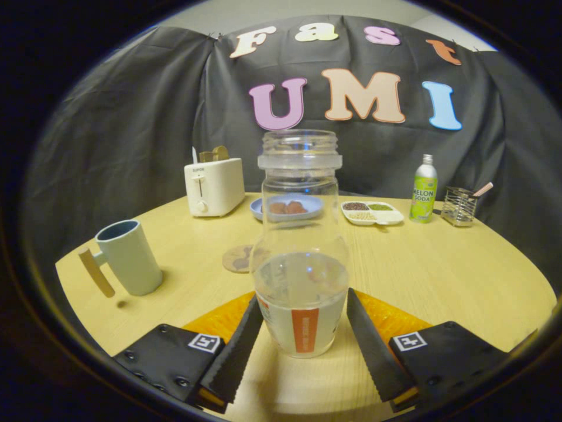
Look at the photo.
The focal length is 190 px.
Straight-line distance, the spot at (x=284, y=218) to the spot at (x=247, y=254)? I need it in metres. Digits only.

0.253

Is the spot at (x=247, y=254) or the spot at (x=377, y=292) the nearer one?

spot at (x=377, y=292)

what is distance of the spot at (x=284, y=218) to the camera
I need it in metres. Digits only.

0.086

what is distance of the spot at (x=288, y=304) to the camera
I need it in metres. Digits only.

0.089

